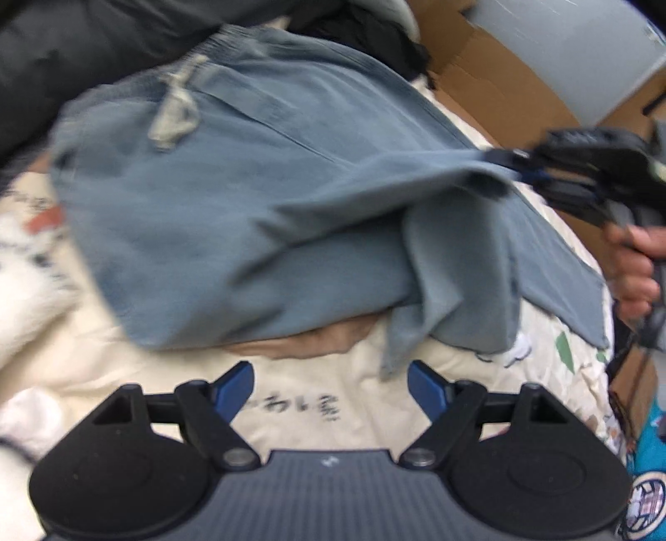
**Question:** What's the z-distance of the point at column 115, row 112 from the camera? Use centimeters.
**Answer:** About 22.1 cm.

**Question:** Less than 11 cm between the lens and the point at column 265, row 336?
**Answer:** Nope.

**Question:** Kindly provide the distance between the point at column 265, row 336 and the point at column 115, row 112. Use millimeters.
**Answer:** About 285 mm.

